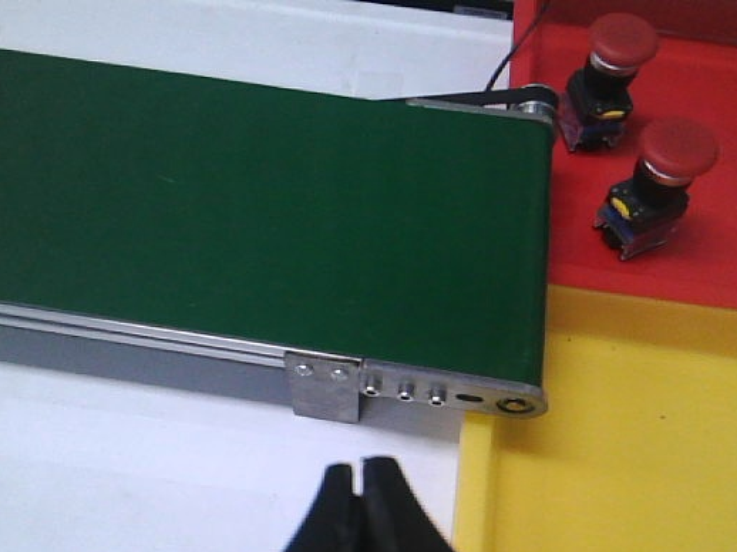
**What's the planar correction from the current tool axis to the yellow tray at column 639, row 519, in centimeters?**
Right 13.1 cm; down 13.4 cm.

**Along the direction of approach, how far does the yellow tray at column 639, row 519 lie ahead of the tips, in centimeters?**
~18.5 cm.

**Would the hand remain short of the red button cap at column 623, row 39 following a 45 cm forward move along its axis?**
No.

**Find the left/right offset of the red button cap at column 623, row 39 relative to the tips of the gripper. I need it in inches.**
Right 5.6 in.

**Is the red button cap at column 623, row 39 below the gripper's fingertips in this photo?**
No.

